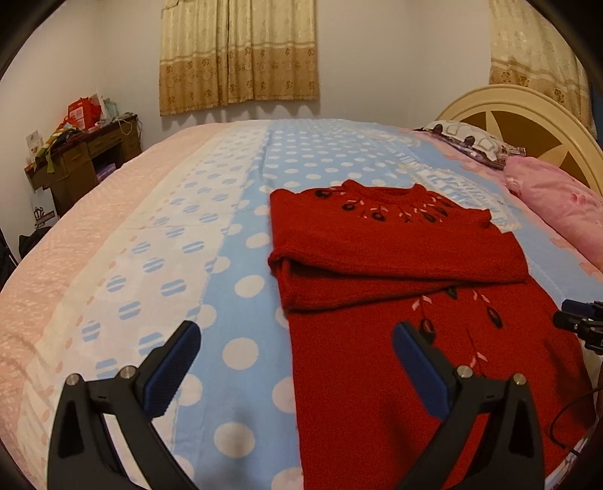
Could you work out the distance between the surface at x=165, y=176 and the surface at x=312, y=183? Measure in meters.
Around 0.374 m, point to point.

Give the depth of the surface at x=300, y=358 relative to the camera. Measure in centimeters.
It's 17.1 cm away.

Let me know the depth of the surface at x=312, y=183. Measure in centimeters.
Close to 43.2 cm.

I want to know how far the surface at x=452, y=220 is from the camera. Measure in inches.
12.8 in from the camera.

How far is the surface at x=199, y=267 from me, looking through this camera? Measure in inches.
Maybe 10.1 in.

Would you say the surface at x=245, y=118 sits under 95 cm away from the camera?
No.

